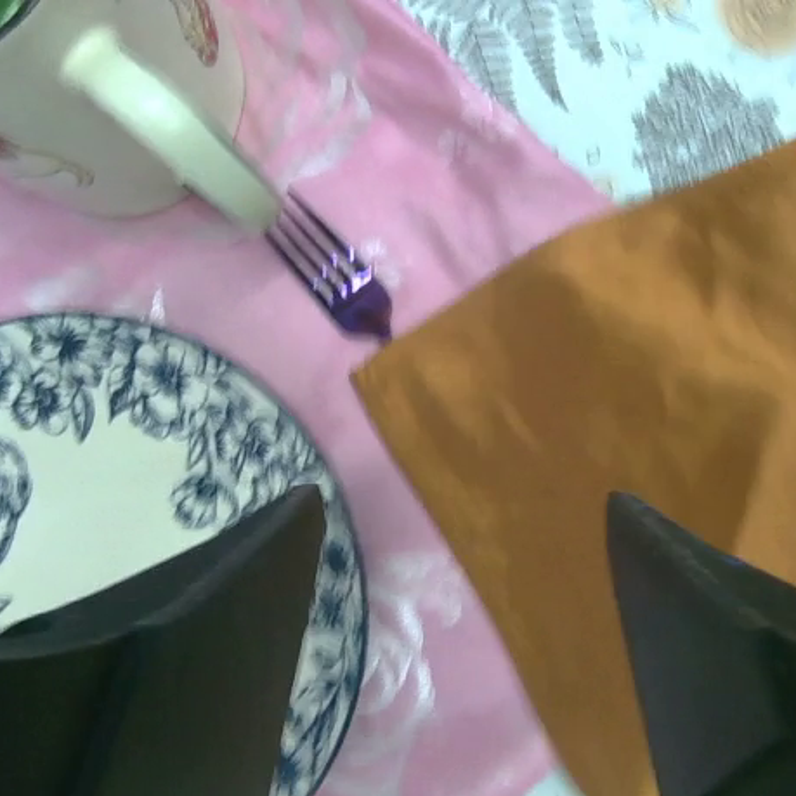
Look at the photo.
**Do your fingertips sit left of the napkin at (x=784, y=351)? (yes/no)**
Yes.

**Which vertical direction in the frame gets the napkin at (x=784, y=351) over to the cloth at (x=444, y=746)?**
Down.

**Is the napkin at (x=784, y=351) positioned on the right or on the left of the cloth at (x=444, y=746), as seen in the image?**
Right.

